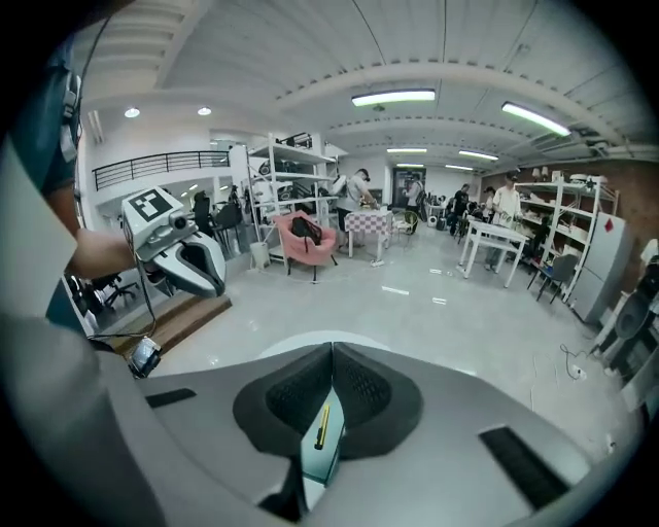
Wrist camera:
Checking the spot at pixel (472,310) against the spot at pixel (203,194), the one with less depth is the spot at pixel (472,310).
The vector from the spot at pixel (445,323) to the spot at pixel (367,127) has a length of 4.80 metres.
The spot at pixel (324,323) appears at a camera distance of 1.53 metres.
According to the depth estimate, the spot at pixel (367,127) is 3.27 metres from the camera.
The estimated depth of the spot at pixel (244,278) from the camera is 2.41 metres.
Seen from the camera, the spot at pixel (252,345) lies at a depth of 1.28 metres.
